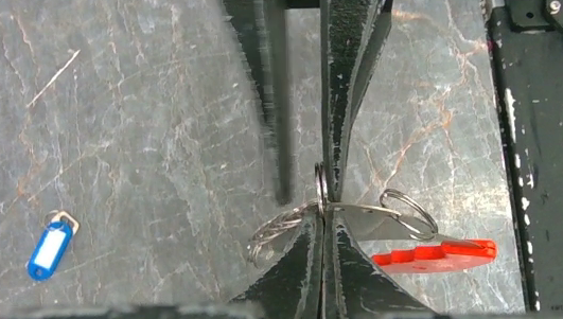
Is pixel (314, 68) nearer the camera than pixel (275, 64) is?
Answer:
no
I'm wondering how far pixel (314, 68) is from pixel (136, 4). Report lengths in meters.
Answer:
around 0.187 meters
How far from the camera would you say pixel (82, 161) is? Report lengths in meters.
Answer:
around 0.411 meters
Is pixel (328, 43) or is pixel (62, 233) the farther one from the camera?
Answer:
pixel (62, 233)
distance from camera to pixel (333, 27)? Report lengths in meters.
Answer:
around 0.122 meters
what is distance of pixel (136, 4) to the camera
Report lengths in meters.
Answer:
around 0.450 meters
